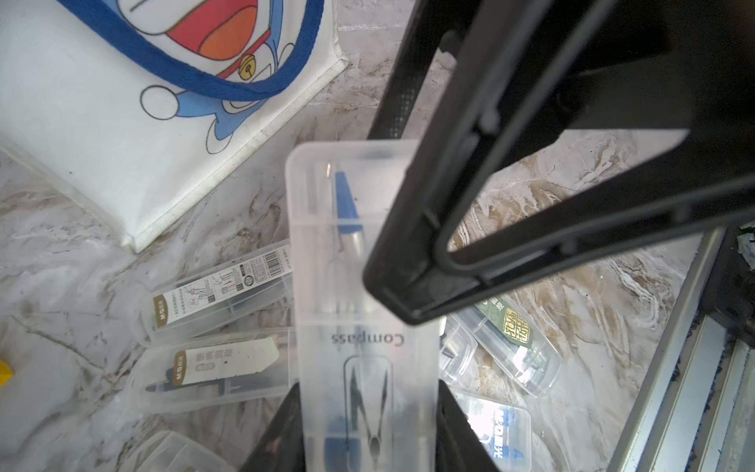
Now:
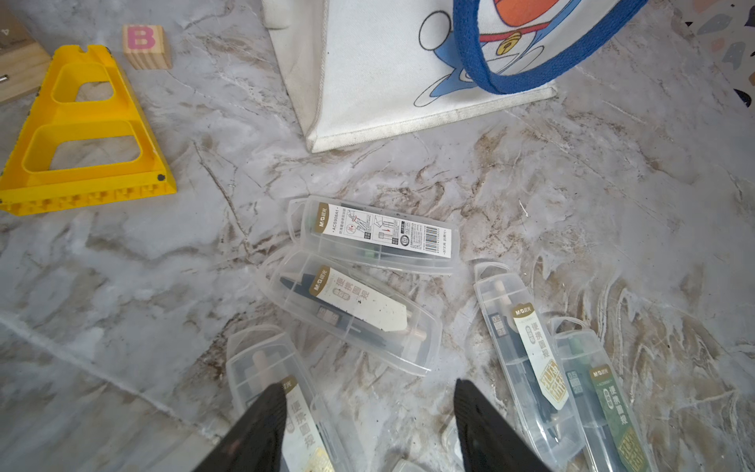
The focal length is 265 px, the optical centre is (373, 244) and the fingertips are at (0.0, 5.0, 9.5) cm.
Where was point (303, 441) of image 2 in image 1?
out of view
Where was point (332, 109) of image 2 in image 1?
[128, 207]
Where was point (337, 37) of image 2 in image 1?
[70, 156]
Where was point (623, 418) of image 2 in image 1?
[499, 305]
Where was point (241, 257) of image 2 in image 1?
[107, 391]
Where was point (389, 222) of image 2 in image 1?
[228, 273]
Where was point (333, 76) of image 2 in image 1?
[98, 185]
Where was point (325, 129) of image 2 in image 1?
[137, 226]
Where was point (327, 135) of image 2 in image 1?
[144, 229]
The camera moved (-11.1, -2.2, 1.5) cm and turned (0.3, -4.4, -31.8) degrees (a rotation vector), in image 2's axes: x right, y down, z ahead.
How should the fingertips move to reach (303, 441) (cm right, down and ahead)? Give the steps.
Same point in image 1: out of view, so can't triangulate
Depth ~ 16.1 cm
Right of the camera ~ -4.2 cm
Down from the camera ~ 11.1 cm
Offset = (right, down, depth) - fingertips = (-4.2, 11.1, 16.1) - (0.0, 5.0, 9.5) = (-4.2, 6.1, 6.6) cm
Between the fingers? no
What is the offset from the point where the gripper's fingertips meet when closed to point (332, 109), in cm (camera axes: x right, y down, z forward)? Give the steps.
Same point in image 1: (128, 207)
Lens distortion: small
Corrected for the turn = (128, 207) rotated by (-0.3, 4.4, 31.8) degrees = (214, 100)
Disparity in x = 214 - 332 = -118 px
Pixels from centre = 214 - 373 = -159 px
Depth = (focal length * move right - pixels from centre * move ahead) / disparity = (265 * (-11.1) - (-159) * 1.5) / (-118) = (-2941.5 - (-238.5)) / (-118) = -2703 / (-118) = 22.9 cm
Right of the camera ~ -3.5 cm
Down from the camera ~ -10.9 cm
Offset = (right, down, depth) - fingertips = (-3.5, -10.9, 22.9) - (0.0, 5.0, 9.5) = (-3.5, -15.9, 13.4) cm
Between the fingers? no
